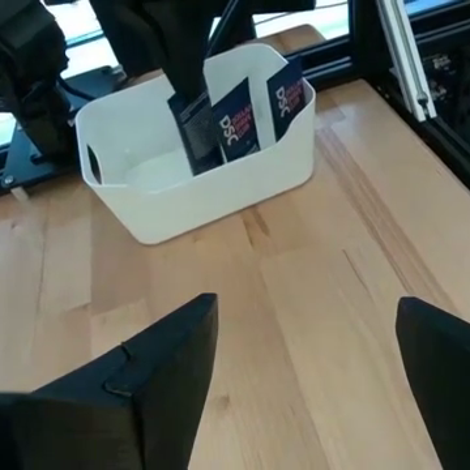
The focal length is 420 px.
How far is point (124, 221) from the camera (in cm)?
35.7
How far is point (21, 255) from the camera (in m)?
0.400
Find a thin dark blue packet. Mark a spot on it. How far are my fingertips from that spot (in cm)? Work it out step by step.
Where the fingertips would meet: at (306, 313), depth ≈ 11.0 cm
Thin dark blue packet: at (233, 109), depth ≈ 32.4 cm
Ahead = object depth - fingertip depth = 32.4 - 11.0 = 21.4 cm
Right of the fingertips ≈ -3.7 cm
Down from the fingertips ≈ -11.9 cm
Total distance = √(ahead² + right² + down²) = √(21.4² + (-3.7)² + (-11.9)²) = 24.8 cm
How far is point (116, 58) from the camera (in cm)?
71.0
